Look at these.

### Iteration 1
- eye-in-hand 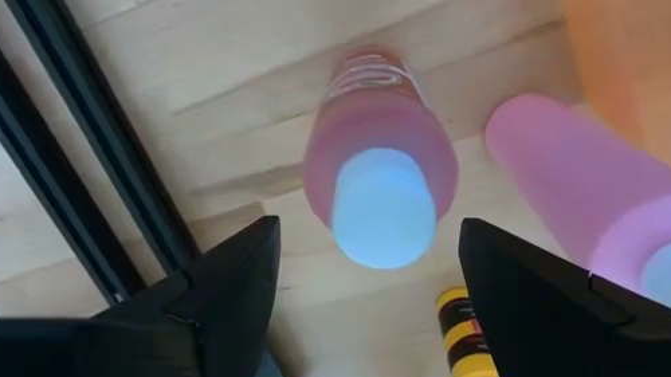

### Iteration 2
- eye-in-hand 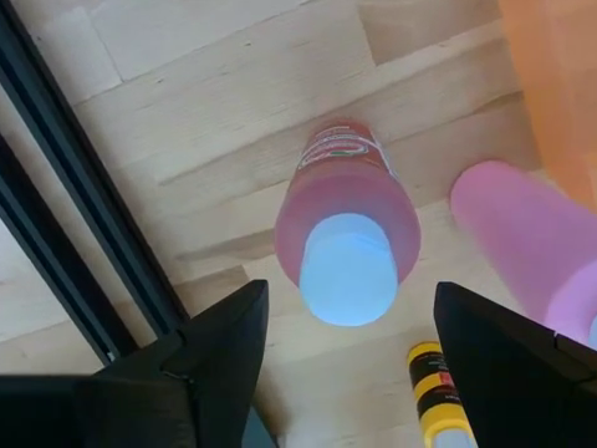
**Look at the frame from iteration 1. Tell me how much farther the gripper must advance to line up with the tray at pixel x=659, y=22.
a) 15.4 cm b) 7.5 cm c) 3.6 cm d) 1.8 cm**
a

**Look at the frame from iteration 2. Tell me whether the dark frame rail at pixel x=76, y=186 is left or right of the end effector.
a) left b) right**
a

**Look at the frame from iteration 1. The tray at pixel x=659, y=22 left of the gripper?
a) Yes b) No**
b

